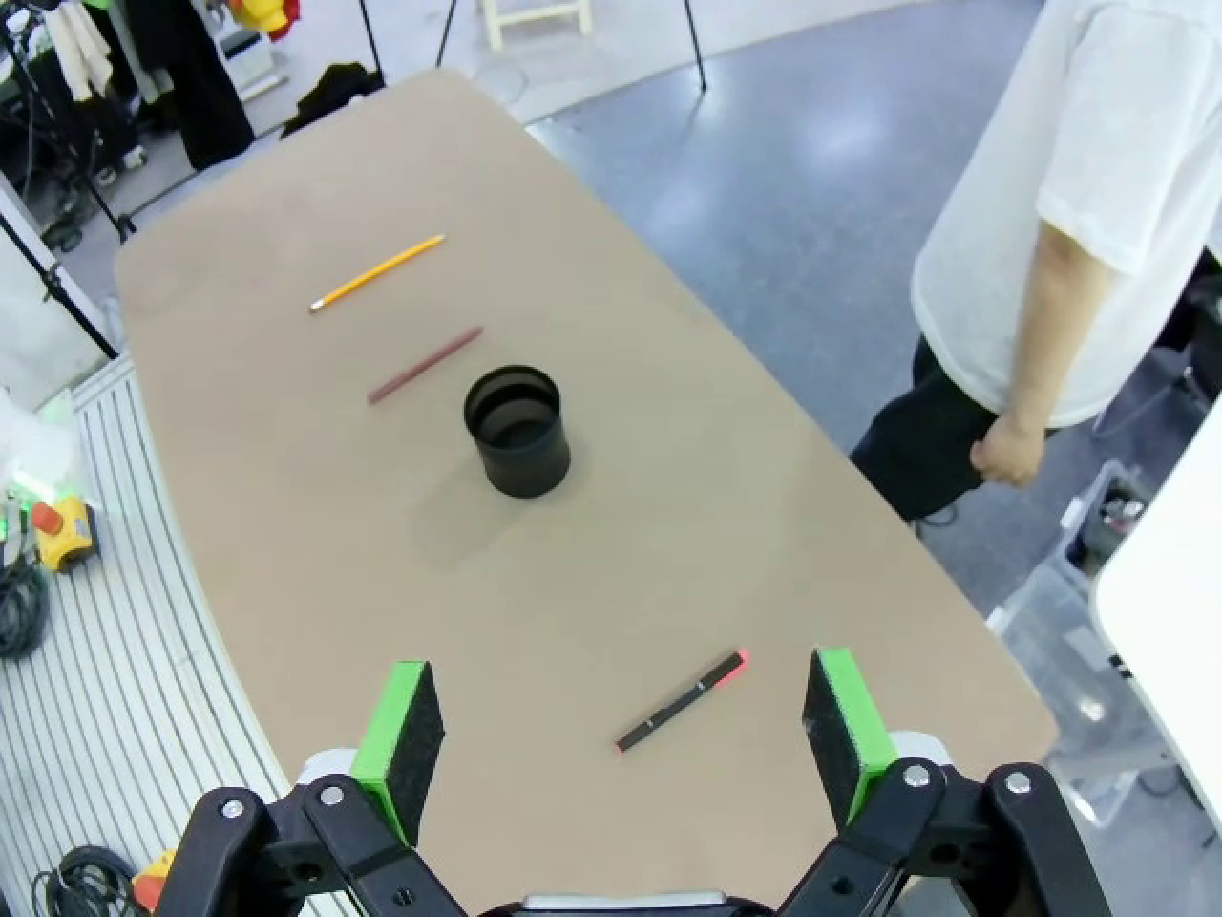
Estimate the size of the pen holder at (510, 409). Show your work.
Real span ≈ 12.1 cm
Edges: (504, 366), (528, 498)
Span in pixels = sqrt((528 - 504)^2 + (498 - 366)^2) = 134 px
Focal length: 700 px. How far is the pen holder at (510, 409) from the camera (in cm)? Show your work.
Depth = focal length * real span / span in pixels = 700 * 12.1 / 134 = 63.2 cm
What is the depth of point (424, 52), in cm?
246.9
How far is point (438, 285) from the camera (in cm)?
74.8
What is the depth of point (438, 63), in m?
2.29
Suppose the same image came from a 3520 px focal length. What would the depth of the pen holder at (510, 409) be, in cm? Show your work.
Depth = focal length * real span / span in pixels = 3520 * 12.1 / 134 = 317.9 cm
